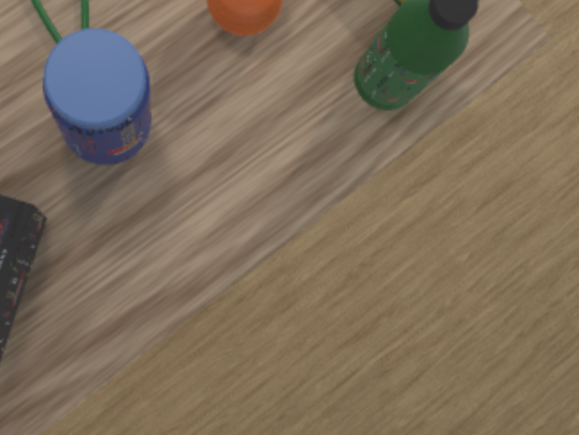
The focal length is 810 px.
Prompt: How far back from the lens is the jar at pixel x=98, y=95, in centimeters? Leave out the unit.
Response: 53.9

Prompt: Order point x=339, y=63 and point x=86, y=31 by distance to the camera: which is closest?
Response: point x=86, y=31

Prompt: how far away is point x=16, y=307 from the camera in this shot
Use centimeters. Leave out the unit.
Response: 62.9

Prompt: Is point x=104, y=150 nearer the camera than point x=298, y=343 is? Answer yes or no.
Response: yes

